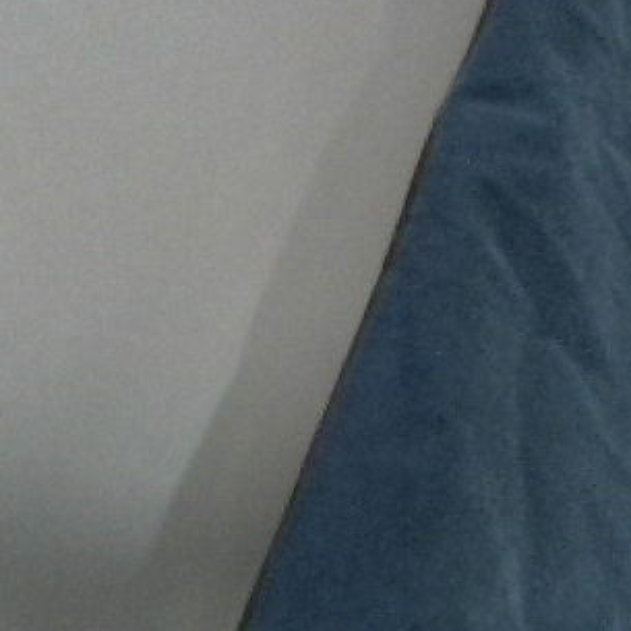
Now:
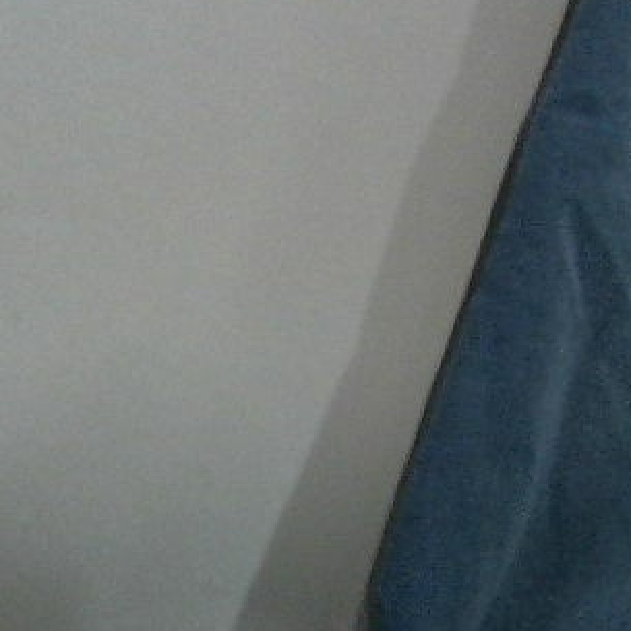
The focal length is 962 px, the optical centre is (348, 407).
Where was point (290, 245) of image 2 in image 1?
[199, 223]
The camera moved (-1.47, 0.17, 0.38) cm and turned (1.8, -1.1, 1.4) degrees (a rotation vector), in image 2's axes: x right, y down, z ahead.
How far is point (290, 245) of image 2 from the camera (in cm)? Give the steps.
Same point in image 1: (199, 223)
Lens distortion: small
Without the rotation = (199, 223) rotated by (-1.8, 1.1, -1.4) degrees = (215, 258)
Shift in x = 215 − 290 = -75 px
Pixels from centre = 215 − 348 = -133 px
Depth = (focal length × move right − pixels from centre × move ahead) / shift = (962 × (-1.47) − (-133) × 0.38) / (-75) = (-1414.14 − (-50.54)) / (-75) = -1363.6 / (-75) = 18.2 cm
